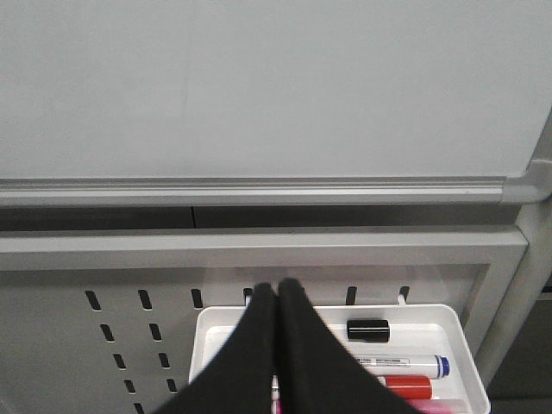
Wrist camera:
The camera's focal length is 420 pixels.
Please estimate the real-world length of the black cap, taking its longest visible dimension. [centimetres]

3.2

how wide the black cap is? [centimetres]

1.7

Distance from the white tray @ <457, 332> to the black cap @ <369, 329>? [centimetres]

6.5

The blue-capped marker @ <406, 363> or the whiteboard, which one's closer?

whiteboard

